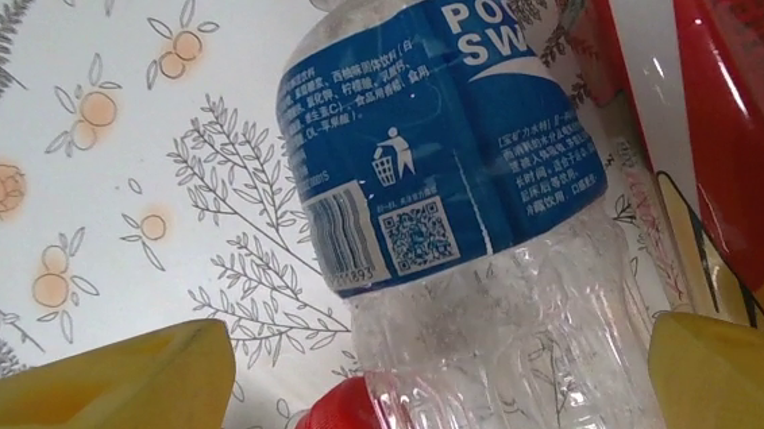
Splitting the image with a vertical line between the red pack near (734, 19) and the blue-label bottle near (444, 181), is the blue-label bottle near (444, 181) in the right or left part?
Left
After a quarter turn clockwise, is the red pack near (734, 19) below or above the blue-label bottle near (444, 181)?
Below
